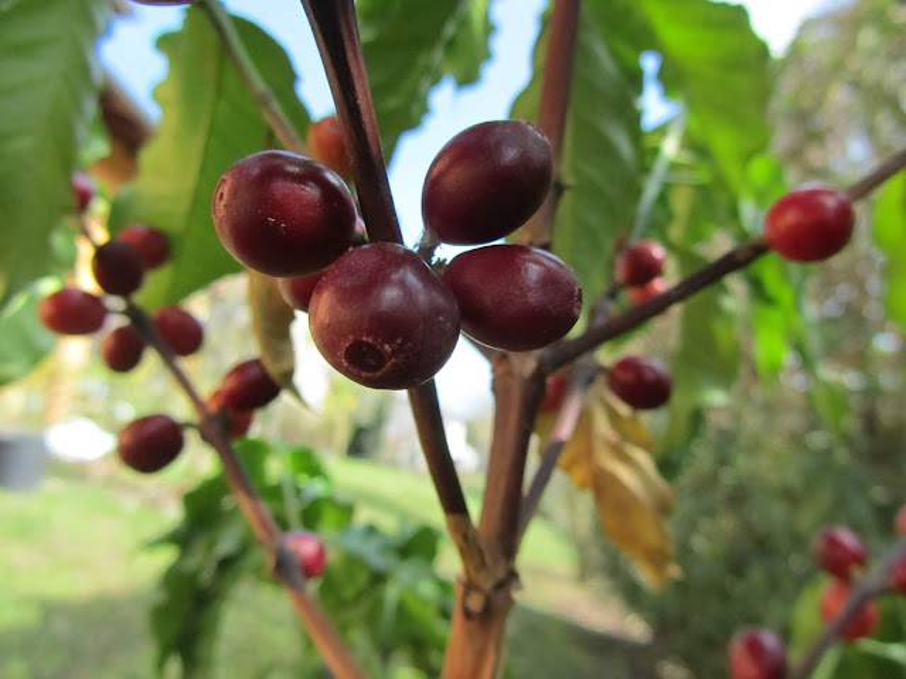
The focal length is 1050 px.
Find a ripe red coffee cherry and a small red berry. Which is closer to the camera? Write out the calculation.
Ripe red coffee cherry: at (384, 317), depth ≈ 9.7 cm
Small red berry: at (810, 224), depth ≈ 15.7 cm
Comparison: 9.7 < 15.7
Closer to the camera: ripe red coffee cherry
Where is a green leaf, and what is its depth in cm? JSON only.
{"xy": [201, 150], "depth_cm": 20.5}
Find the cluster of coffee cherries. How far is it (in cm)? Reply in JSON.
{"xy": [388, 277], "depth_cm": 9.8}
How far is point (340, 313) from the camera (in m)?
0.098
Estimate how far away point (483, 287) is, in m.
0.107
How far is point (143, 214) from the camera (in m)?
0.212
